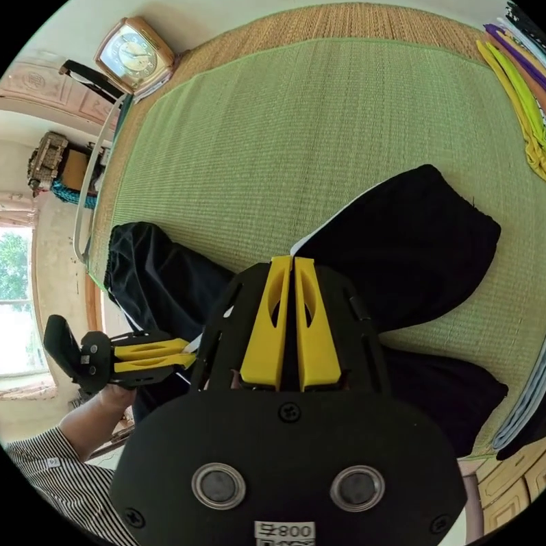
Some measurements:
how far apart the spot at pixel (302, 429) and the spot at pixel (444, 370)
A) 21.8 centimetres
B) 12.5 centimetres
A
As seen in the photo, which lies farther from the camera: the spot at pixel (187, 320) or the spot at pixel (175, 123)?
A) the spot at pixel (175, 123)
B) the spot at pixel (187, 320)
A
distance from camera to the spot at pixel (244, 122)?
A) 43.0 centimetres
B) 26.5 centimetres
B
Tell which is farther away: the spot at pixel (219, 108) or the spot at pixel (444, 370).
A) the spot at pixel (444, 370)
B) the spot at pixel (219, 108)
B
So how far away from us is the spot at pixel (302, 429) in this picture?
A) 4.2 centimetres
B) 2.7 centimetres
A
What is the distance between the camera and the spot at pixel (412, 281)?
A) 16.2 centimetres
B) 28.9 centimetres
A
